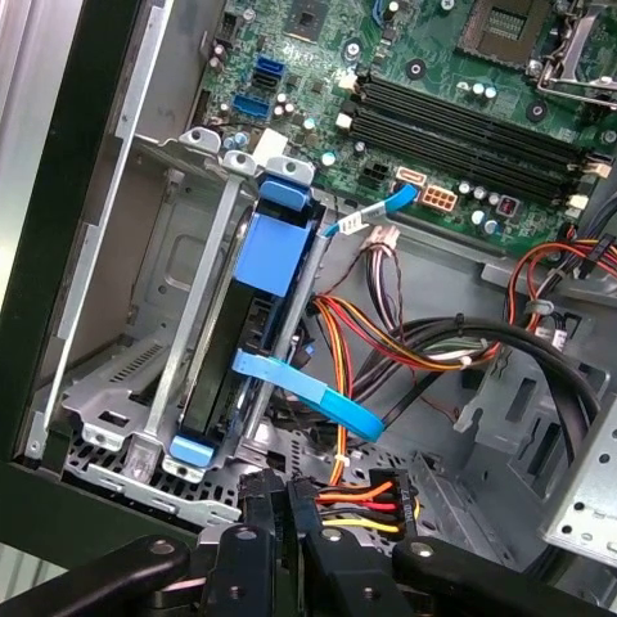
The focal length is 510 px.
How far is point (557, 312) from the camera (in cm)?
28.6
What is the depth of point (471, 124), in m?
0.299
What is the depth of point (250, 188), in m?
0.194
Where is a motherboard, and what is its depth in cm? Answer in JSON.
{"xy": [393, 93], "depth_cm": 30.0}
